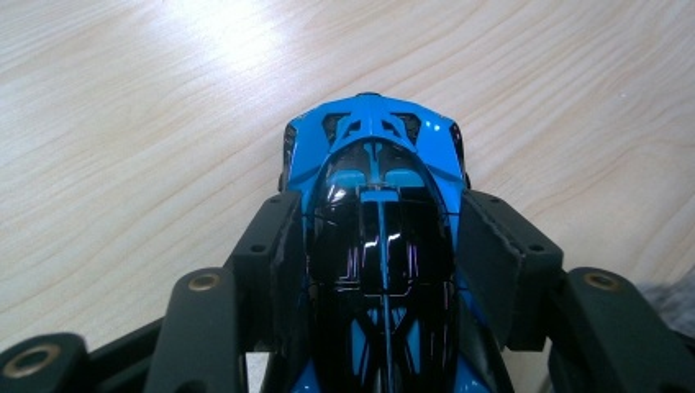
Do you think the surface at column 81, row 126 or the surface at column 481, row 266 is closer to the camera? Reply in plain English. The surface at column 481, row 266, it seems.
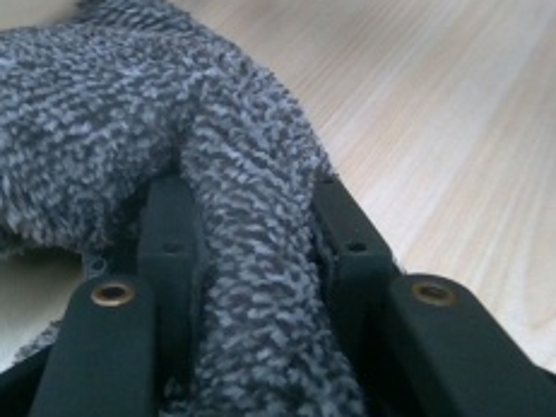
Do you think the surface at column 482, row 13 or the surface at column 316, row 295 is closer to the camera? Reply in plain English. The surface at column 316, row 295, it seems.
